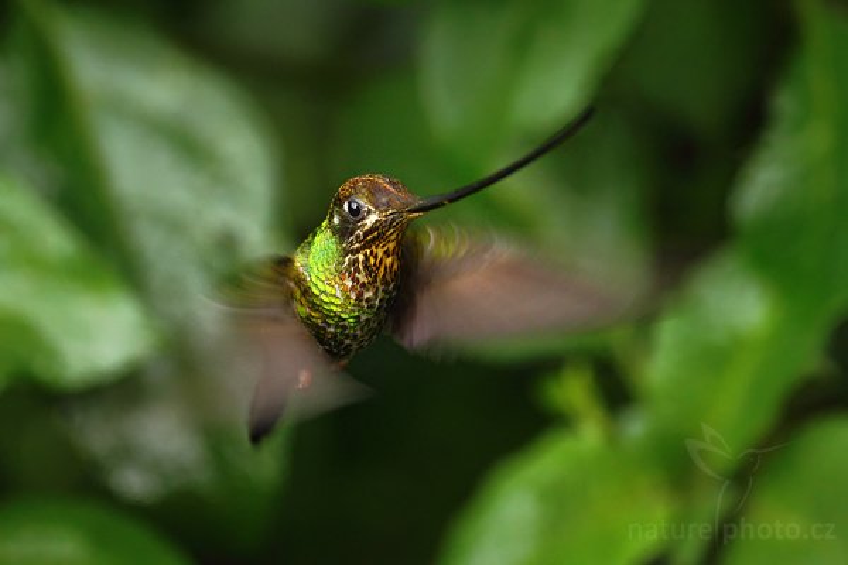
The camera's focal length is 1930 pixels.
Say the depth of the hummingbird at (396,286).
50.1 cm

